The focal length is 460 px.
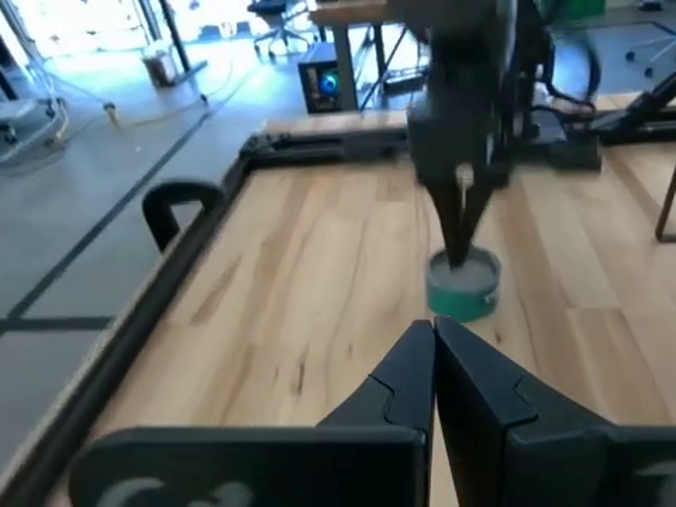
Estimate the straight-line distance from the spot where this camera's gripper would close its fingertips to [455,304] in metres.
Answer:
0.270

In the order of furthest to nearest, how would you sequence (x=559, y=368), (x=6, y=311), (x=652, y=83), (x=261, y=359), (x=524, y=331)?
(x=652, y=83), (x=6, y=311), (x=261, y=359), (x=524, y=331), (x=559, y=368)

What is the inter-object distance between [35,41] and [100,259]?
3.335m

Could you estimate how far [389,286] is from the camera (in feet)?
1.384

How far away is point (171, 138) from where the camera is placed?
125.12 inches

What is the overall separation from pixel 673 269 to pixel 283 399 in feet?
1.156

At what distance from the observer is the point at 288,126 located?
2.492 feet

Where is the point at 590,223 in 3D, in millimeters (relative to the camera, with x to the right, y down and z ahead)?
(261, -31, 445)

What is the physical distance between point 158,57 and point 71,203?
189.1cm

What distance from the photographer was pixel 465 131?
0.899ft

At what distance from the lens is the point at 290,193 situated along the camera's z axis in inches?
23.38

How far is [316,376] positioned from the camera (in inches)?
13.99

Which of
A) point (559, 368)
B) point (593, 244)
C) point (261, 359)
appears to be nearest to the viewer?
point (559, 368)

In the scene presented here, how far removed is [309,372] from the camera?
0.359 m

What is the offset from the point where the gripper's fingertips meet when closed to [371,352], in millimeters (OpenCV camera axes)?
(5, 59, 257)

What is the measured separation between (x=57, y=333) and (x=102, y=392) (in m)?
1.633

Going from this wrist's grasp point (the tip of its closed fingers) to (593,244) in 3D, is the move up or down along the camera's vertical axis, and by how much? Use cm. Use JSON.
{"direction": "up", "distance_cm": 2.9}

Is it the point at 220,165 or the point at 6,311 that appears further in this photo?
the point at 220,165

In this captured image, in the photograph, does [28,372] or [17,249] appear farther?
[17,249]

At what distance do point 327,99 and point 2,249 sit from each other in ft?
5.717

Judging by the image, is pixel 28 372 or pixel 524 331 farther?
pixel 28 372

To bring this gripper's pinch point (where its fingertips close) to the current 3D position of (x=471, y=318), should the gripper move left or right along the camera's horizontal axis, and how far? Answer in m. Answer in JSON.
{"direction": "right", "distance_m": 0.089}

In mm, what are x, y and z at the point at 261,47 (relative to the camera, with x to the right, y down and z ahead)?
(-750, -2053, 4646)

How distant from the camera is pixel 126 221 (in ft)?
7.752

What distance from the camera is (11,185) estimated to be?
2.949 meters

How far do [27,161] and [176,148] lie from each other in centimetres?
104.4

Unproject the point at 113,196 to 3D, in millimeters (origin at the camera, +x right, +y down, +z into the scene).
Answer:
(-1207, -309, 2610)
